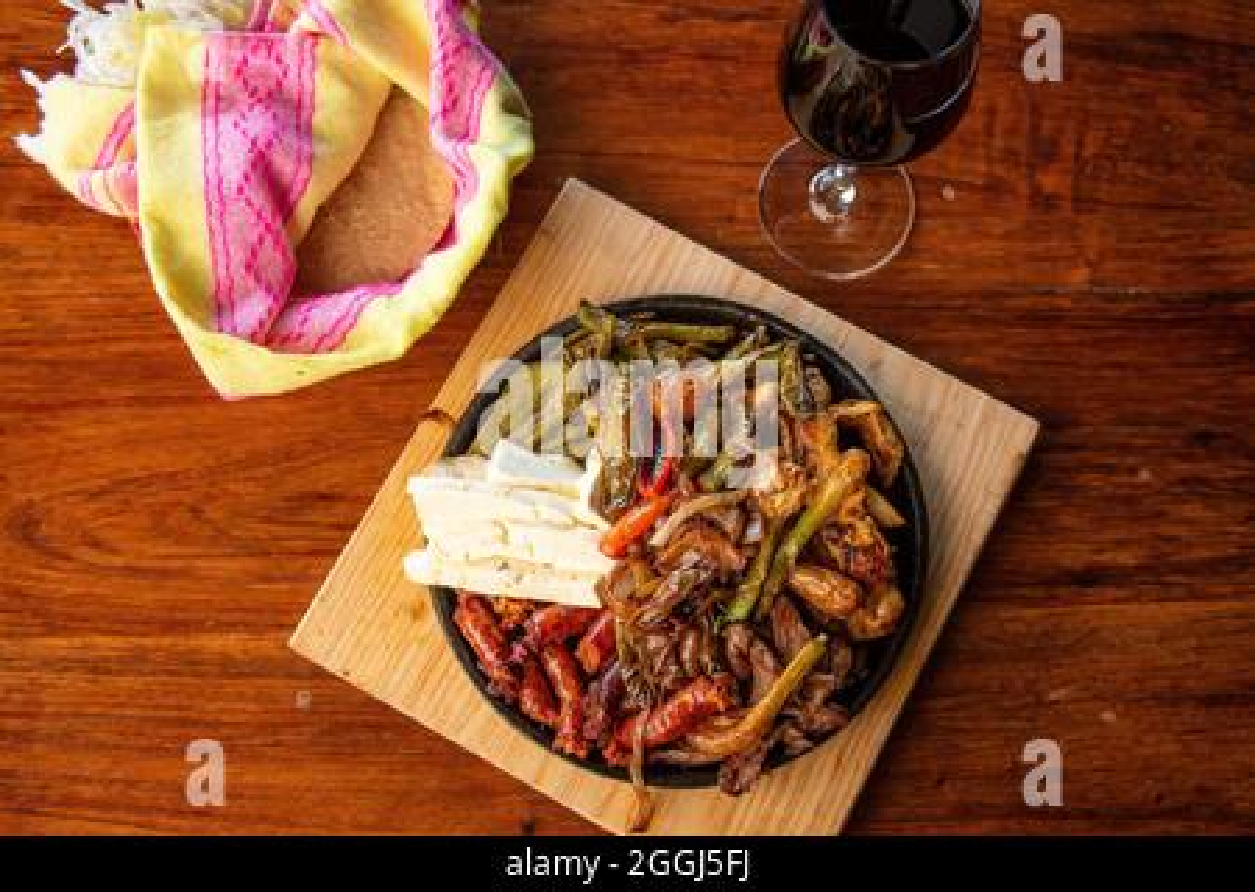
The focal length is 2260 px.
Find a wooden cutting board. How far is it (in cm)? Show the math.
Position in the image: (542, 294)
Endpoints: (297, 650), (1005, 405)
Apparent size = sqrt((1005 - 297)^2 + (650 - 405)^2) = 749 px
Physical size ≈ 34.9 cm
Depth = focal length * physical size / apparent size = 2260 * 34.9 / 749 = 105.3 cm
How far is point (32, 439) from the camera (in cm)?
108.8
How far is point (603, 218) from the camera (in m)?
1.078
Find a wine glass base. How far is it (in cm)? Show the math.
Position in the image: (829, 229)
Endpoints: (759, 196), (907, 235)
Apparent size = sqrt((907 - 759)^2 + (235 - 196)^2) = 153 px
Physical size ≈ 7.4 cm
Depth = focal length * physical size / apparent size = 2260 * 7.4 / 153 = 109.3 cm
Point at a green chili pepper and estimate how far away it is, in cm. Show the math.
Position in the image: (812, 522)
Endpoints: (757, 614), (860, 450)
Apparent size = sqrt((860 - 757)^2 + (614 - 450)^2) = 194 px
Physical size ≈ 8.4 cm
Depth = focal length * physical size / apparent size = 2260 * 8.4 / 194 = 97.9 cm
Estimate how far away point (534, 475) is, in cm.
100.3
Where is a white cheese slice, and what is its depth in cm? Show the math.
Position in the image: (508, 525)
Endpoints: (414, 505), (612, 561)
Apparent size = sqrt((612 - 414)^2 + (561 - 505)^2) = 206 px
Physical size ≈ 9.2 cm
Depth = focal length * physical size / apparent size = 2260 * 9.2 / 206 = 100.9 cm
